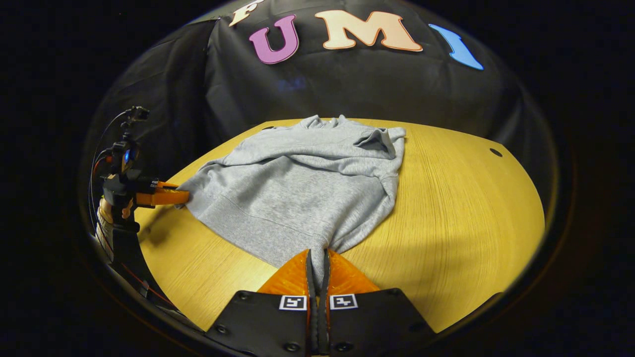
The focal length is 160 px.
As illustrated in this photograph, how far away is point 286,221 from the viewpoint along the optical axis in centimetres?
18.4

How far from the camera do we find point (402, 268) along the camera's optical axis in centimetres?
11.9

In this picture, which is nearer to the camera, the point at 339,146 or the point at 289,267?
the point at 289,267

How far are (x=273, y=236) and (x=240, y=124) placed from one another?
2.933ft

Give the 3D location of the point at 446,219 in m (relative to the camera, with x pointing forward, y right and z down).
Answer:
(0.150, 0.164, 0.054)

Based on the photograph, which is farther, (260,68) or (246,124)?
(246,124)

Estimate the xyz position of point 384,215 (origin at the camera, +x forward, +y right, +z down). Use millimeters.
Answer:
(172, 76, 43)

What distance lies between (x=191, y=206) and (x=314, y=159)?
25.9 cm

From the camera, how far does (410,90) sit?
0.402 m

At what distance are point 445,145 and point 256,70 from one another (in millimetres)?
840

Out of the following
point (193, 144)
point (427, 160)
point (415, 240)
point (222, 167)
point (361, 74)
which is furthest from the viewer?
point (193, 144)

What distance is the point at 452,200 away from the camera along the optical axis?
17.3 cm

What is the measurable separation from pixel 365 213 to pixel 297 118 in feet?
2.128

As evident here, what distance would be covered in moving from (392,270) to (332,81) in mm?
658

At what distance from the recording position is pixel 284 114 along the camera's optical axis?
682 millimetres

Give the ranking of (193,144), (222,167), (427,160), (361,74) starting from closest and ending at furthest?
(427,160) < (222,167) < (361,74) < (193,144)

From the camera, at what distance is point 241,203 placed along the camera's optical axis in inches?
8.19

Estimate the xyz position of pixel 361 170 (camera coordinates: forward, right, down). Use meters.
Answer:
(0.232, 0.063, -0.020)

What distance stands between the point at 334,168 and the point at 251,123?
76.4cm

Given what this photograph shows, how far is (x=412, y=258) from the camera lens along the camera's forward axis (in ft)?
0.410

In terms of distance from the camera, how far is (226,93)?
0.664 meters

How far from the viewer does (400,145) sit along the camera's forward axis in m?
0.296

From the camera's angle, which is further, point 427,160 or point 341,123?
point 341,123
